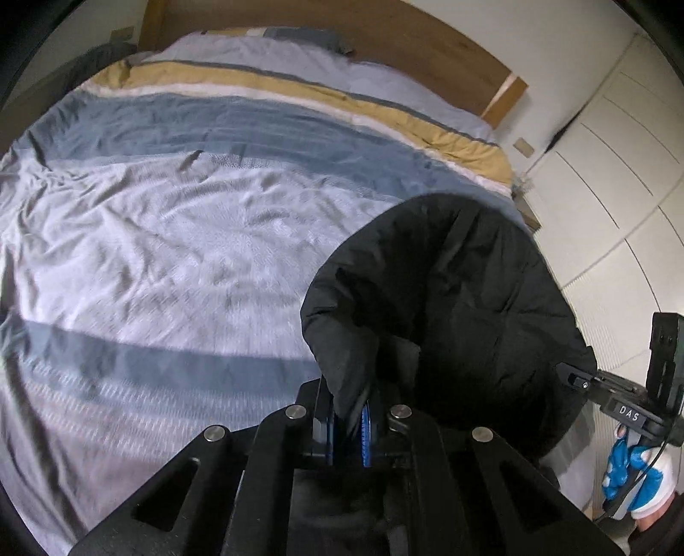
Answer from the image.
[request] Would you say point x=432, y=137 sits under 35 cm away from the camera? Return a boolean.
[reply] False
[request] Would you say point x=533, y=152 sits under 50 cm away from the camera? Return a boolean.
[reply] False
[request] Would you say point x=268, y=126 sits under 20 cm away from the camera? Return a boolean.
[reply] False
